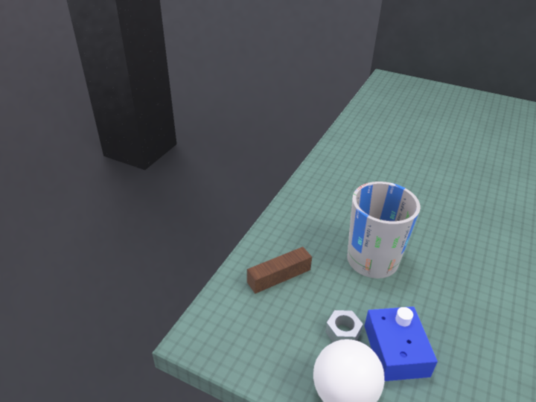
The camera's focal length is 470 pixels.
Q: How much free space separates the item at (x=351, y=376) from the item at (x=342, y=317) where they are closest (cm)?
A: 2.3
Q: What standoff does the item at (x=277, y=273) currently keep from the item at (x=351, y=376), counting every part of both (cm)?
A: 11.4
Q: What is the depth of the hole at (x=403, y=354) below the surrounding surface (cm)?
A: 0.3
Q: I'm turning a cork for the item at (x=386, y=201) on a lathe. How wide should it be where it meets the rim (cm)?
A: 6.7
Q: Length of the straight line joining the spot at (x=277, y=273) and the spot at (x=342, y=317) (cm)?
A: 8.7
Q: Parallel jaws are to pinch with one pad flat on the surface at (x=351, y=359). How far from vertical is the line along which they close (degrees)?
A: 6
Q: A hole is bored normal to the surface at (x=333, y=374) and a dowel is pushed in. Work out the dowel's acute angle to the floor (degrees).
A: 47
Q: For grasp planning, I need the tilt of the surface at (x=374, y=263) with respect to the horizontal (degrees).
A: 86
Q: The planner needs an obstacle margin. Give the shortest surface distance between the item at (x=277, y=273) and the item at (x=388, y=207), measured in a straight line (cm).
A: 4.8
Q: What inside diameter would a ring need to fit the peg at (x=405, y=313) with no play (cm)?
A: 1.5
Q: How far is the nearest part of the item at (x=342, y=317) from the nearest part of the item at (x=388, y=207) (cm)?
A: 6.9
